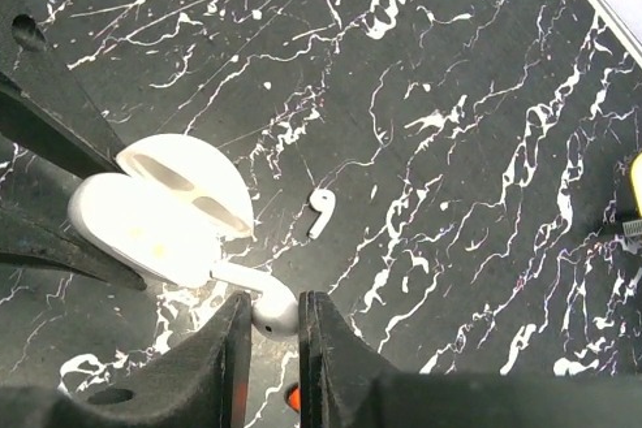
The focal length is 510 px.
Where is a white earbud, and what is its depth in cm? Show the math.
Location: (322, 199)
Edges: (322, 189), (322, 230)
Size in pixels = 230 - 189 = 41 px
Actual size ≈ 2.8 cm
Distance = focal length · actual size / size in pixels = 510 · 2.8 / 41 = 34.8 cm
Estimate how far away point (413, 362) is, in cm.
36.0
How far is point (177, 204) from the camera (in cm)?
15.8
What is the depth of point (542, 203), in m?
0.416
